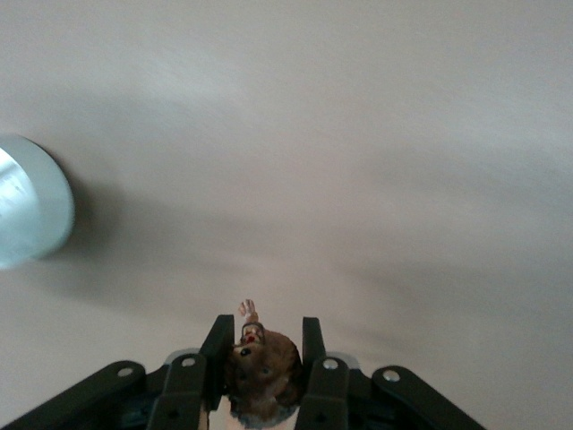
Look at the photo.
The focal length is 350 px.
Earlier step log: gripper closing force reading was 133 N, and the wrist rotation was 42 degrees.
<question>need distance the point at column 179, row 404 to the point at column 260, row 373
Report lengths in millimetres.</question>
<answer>39 mm</answer>
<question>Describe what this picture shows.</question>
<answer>A black two-fingered gripper holds a small brown figurine over a plain pale surface, with a shiny, pale rounded object partly in view at the left edge.</answer>
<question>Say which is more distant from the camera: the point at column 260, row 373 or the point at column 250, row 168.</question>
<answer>the point at column 250, row 168</answer>
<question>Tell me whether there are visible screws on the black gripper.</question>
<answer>Yes, there are.</answer>
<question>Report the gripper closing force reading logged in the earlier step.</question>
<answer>The logged gripper closing force reading was 133 N.</answer>
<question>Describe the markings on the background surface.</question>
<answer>The pale surface is plain, with only soft shadows and faint blurry highlights across it.</answer>
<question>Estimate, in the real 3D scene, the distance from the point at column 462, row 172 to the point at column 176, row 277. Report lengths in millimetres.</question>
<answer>260 mm</answer>
